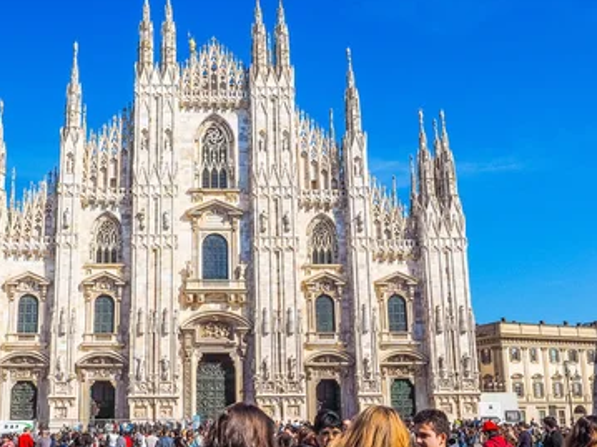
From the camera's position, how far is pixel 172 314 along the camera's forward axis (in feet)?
130

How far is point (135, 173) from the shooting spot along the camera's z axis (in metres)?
41.1

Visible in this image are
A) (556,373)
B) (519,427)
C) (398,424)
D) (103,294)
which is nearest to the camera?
(398,424)

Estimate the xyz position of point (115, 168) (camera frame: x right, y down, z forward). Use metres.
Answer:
(-10.02, -3.02, 42.20)

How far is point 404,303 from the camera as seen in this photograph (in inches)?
1693

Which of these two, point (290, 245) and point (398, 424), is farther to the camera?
point (290, 245)

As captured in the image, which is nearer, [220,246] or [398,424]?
[398,424]

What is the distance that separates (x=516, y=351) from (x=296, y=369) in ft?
102

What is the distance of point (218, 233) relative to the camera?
139ft

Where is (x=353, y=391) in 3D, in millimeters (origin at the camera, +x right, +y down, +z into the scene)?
(2855, 8808, 41177)

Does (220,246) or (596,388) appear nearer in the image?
(220,246)

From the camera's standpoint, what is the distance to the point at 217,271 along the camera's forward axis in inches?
1649

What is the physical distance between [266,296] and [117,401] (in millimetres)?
9420

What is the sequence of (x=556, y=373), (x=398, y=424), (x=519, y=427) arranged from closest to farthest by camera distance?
(x=398, y=424)
(x=519, y=427)
(x=556, y=373)

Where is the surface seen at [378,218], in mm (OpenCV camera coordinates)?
(4359, -263, 43789)

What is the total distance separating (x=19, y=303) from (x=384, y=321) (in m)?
19.5

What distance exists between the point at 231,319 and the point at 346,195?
9330mm

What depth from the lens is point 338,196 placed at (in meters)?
43.6

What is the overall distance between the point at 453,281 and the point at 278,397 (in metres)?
11.3

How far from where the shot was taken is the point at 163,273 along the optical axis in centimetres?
4022

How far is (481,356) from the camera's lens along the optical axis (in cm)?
6738

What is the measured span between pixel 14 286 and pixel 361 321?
18344 millimetres

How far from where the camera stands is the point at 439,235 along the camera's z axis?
43.3 metres
